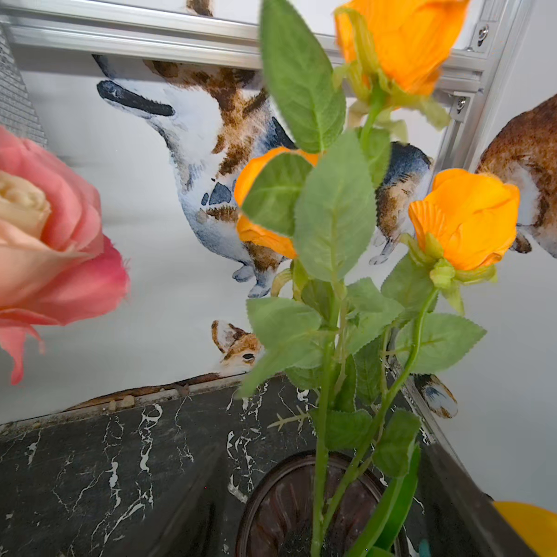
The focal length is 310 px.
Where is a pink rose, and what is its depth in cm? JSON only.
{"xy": [5, 258], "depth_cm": 9.0}
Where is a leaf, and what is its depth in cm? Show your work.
Pixel: (311, 103)
Edge pixels: (268, 88), (328, 58)
Apparent span = √((328 − 268)² + (88 − 58)²) = 67 px
True span ≈ 2.2 cm
Depth = focal length × true span ÷ apparent span = 310 × 2.2 ÷ 67 = 10.2 cm
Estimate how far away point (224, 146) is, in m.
0.335
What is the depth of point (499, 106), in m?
0.353
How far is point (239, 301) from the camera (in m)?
0.454
